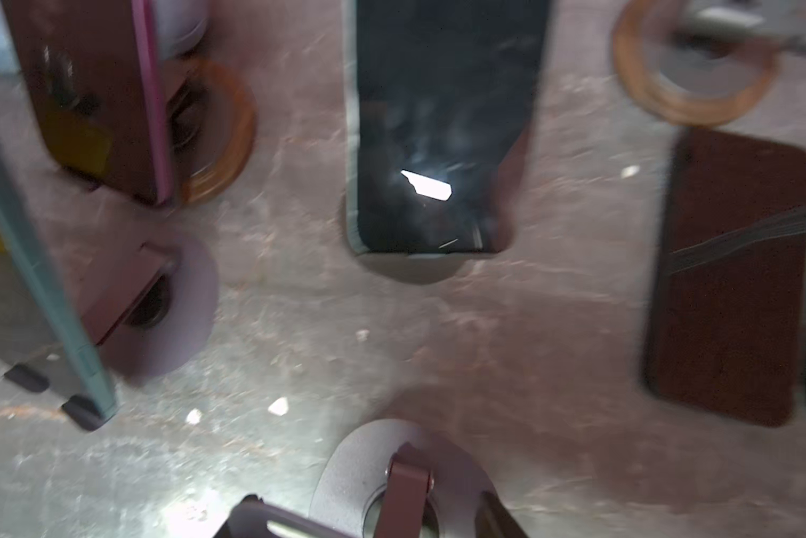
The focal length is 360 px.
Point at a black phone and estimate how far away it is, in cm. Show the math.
Position in the image: (723, 327)
Endpoints: (713, 412), (751, 138)
Apparent span = √((751 - 713)² + (412 - 138)²) = 277 px
True span ≈ 14.8 cm
Depth = focal length · true span / apparent span = 360 · 14.8 / 277 = 19.2 cm
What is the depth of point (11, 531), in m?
0.20
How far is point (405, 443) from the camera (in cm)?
16.4
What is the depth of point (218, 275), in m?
0.21
